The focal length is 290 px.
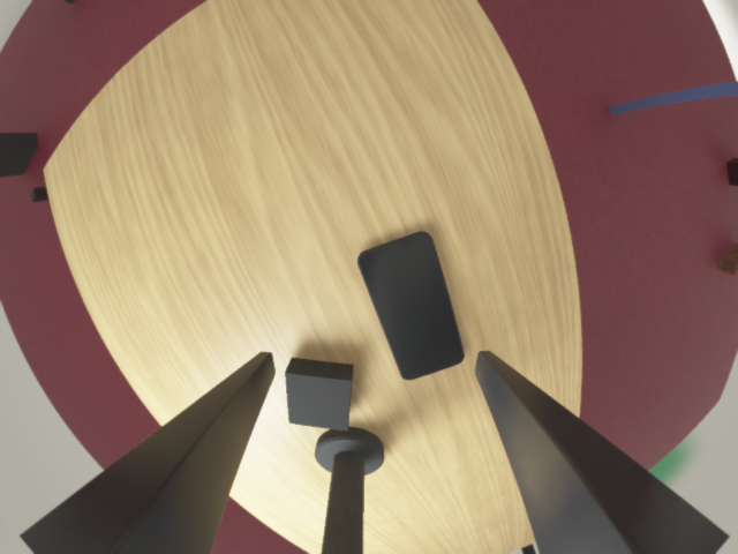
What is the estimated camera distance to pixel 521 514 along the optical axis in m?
0.418

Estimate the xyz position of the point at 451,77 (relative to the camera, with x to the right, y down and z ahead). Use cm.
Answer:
(7.5, -18.2, 21.2)

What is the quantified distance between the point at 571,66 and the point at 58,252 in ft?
11.210

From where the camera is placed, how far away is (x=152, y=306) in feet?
0.914

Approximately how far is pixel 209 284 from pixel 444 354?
25.5 centimetres

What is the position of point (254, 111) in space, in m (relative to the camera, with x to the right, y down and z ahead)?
(-0.106, -0.153, 0.222)

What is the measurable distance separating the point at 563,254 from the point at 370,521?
537 mm

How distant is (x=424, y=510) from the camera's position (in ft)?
1.274

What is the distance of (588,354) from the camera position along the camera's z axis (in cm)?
137.4

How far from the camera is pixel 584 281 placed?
1239mm

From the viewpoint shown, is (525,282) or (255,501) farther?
(255,501)

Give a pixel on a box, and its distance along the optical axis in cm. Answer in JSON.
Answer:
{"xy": [318, 392], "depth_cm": 27.1}

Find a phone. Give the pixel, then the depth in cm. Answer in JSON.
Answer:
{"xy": [413, 305], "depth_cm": 26.5}

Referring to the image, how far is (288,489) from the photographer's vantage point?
0.370 m

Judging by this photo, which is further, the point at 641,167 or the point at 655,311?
the point at 655,311

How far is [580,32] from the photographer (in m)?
0.843

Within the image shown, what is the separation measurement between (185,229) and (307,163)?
14.6 centimetres

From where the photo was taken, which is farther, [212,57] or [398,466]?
[398,466]

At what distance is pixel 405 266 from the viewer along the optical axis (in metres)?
0.254
